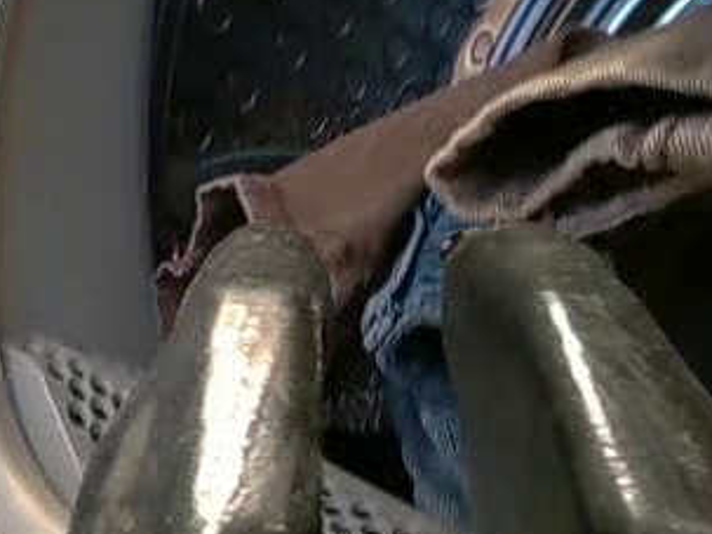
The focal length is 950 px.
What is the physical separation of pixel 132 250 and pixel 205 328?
0.25 meters

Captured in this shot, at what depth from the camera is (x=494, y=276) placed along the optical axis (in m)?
0.08

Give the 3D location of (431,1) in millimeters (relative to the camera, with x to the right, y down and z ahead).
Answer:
(44, -159, 576)

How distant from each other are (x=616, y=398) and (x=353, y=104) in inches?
19.47

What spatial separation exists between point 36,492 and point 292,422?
186mm

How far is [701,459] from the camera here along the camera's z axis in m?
0.06

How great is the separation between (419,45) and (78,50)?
0.34m

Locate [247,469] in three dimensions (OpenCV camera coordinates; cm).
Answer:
(-0.7, 1.3, 6.0)

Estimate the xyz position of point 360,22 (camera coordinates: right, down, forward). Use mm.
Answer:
(2, -137, 535)

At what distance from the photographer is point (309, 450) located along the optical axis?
0.06m

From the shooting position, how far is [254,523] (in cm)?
5.7

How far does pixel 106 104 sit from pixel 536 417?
0.25 metres

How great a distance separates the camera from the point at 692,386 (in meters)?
0.07

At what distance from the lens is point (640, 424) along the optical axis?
0.07 meters

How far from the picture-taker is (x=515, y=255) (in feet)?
0.27

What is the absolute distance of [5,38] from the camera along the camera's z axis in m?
0.25

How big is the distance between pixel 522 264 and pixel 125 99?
0.24 meters

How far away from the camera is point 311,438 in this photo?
65 mm
